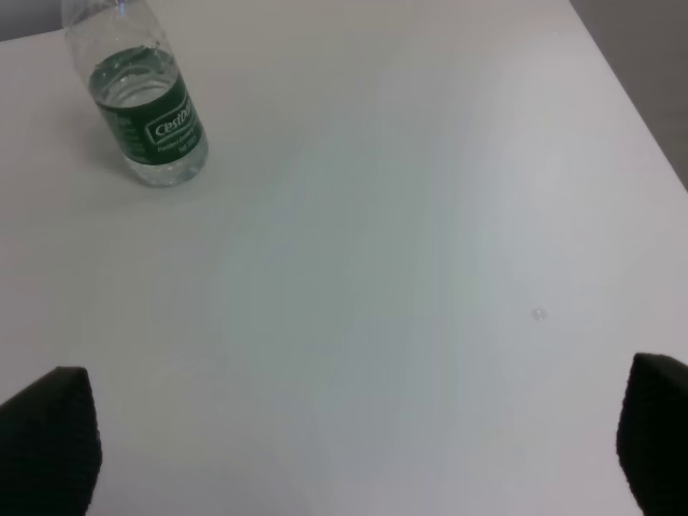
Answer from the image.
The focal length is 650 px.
Operator: Tell me if the bottle at (144, 114) is farther away than pixel (549, 473).
Robot: yes
Operator: distance between the bottle at (144, 114) and pixel (30, 137)?
Robot: My estimate is 161 mm.
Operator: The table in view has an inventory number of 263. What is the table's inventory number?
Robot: 263
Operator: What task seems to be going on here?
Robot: Possibly reaching for a bottle
Operator: what depth is pixel (162, 190) at
Robot: It's roughly 477 mm from the lens.
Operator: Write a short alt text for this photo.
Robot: A clear plastic bottle with a green label stands on a pale tabletop, with two dark gripper fingers at the lower corners.
Operator: What's nearer the camera in this picture, pixel (298, 158) or pixel (97, 59)?
Robot: Pixel (97, 59), it seems.
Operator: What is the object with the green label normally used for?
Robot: It is normally used for holding something to drink.
